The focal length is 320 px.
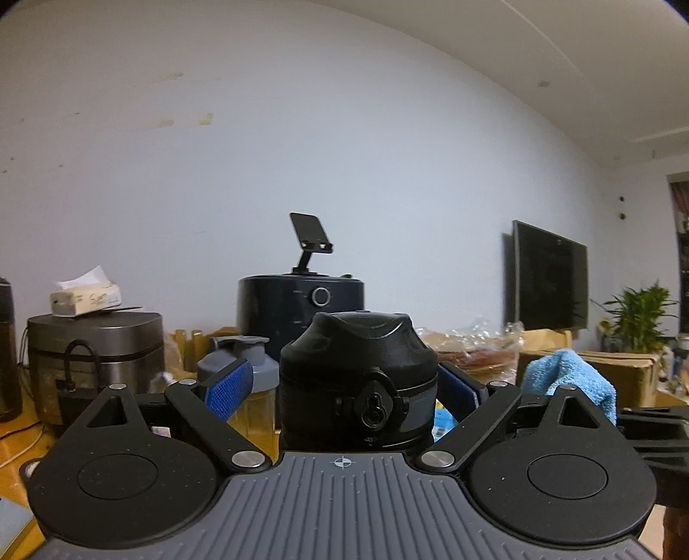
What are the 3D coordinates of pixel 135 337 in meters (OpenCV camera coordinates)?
(-0.313, 0.072, 0.410)

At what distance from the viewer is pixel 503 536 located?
0.128ft

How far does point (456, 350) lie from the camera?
0.60 m

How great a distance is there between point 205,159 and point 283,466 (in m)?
1.03

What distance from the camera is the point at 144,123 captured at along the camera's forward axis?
792 mm

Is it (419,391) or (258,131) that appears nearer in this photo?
(419,391)

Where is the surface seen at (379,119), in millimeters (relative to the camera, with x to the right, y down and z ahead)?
(150, -686, 1150)

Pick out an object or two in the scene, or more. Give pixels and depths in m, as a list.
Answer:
- black bottle (357, 379): 0.098 m

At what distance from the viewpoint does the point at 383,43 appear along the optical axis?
117.4 cm

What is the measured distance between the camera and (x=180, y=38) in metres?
0.81

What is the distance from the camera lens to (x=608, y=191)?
2.26 metres

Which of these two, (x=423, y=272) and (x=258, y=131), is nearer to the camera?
(x=258, y=131)

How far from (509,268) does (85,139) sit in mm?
1868

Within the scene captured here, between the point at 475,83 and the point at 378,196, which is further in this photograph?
the point at 475,83

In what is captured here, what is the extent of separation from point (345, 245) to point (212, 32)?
3.307ft

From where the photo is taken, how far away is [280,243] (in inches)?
39.03

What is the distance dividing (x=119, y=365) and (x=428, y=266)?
1101 mm

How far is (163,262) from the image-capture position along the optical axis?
0.84 m
